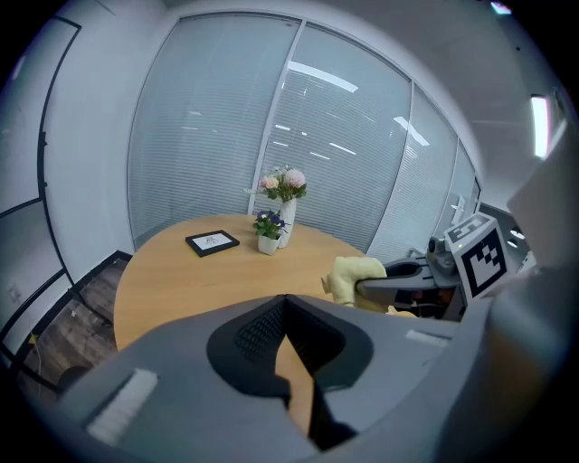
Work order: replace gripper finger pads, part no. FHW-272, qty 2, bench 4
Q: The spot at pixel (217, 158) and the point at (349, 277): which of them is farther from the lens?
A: The spot at pixel (217, 158).
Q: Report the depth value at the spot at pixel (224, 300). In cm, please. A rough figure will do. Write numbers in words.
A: Twenty-five centimetres.
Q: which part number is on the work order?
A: The part number is FHW-272.
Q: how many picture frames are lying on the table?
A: Just one
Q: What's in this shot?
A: A wrist or gripper camera view of a round wooden table with a black picture frame and flowers on it, in front of glass panels with closed blinds, with another gripper and a pale yellow glove at the right.
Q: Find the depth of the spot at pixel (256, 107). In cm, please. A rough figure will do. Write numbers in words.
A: Sixty-six centimetres.
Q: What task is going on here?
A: It looks like a tabletop handling task with grippers, but the exact goal isn't clear from this frame.
